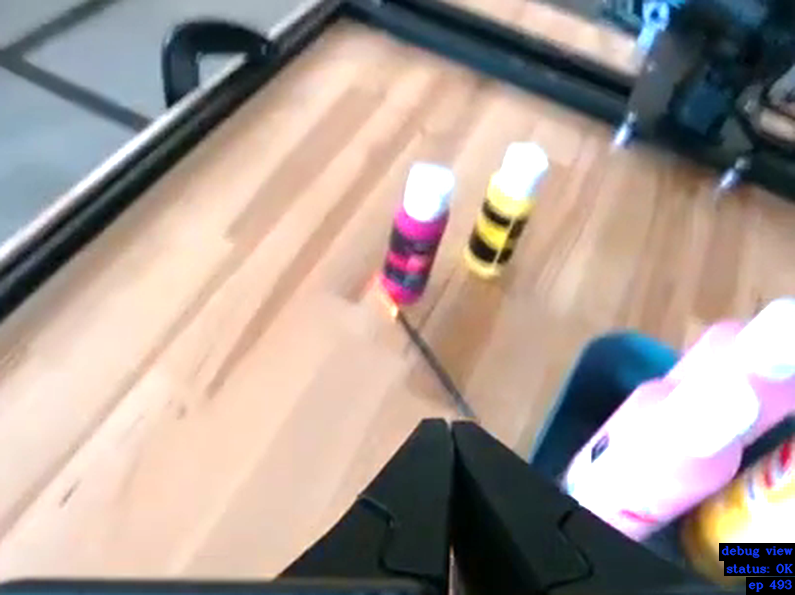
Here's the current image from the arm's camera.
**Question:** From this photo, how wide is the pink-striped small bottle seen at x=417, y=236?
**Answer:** ~31mm

